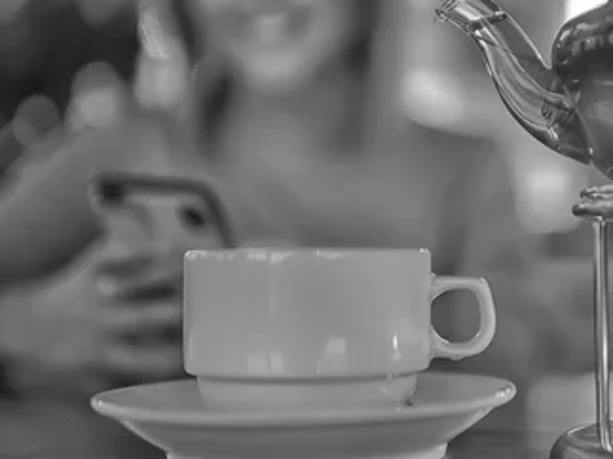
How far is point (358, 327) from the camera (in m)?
0.398
